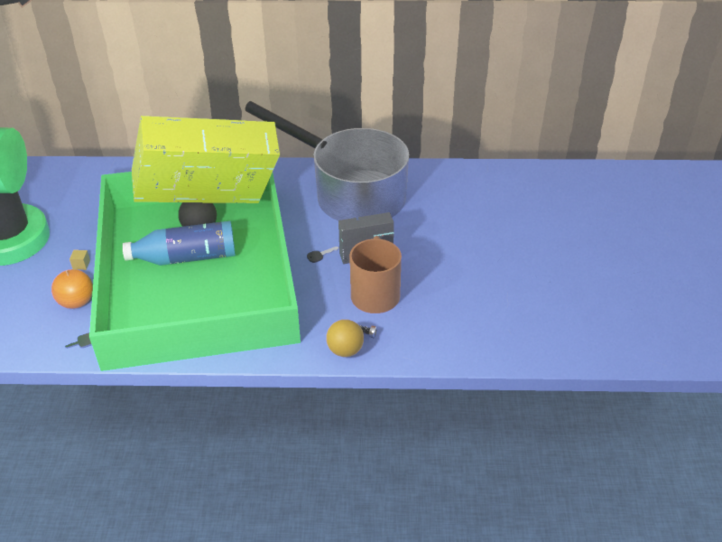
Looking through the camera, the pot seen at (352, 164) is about 1.60m away.
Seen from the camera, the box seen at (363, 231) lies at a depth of 1.38m.
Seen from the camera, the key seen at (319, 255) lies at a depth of 1.43m.
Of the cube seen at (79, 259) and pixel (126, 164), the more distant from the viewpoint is pixel (126, 164).
